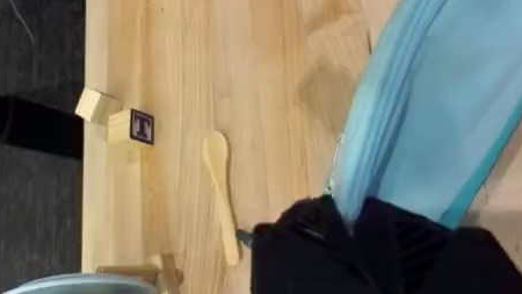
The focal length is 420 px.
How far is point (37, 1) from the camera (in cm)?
235.8
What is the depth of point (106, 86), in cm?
45.3
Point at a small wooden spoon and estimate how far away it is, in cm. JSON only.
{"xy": [216, 152], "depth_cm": 35.1}
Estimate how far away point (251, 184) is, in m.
0.33
